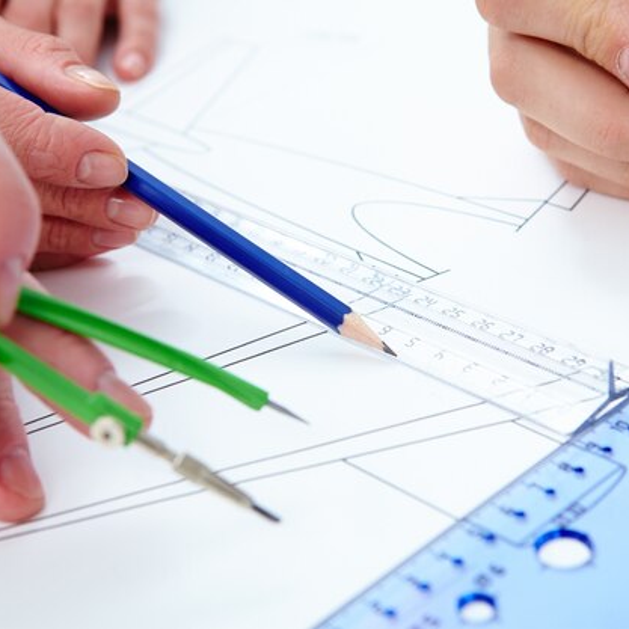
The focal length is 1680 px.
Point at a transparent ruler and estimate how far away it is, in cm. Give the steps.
Pixel: (420, 326)
Edge pixels: (162, 222), (601, 398)
Size in the image = sqrt((601 - 162)^2 + (398 - 222)^2) = 473 px
Actual size ≈ 12.8 cm
Distance = focal length * actual size / size in the image = 1680 * 12.8 / 473 = 45.5 cm
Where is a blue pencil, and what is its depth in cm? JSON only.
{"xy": [195, 219], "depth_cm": 46.6}
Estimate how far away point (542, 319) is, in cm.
46.1
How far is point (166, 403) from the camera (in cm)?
44.5
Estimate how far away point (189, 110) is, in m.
0.60
